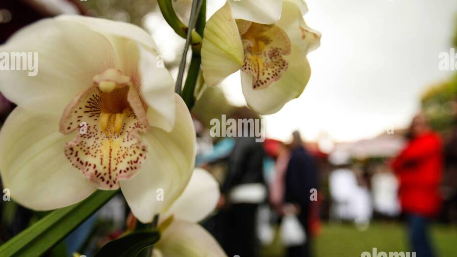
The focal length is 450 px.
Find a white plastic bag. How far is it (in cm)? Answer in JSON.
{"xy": [264, 226], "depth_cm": 396.0}
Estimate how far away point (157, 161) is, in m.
0.507
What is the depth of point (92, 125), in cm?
51.6
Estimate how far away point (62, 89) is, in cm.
50.9
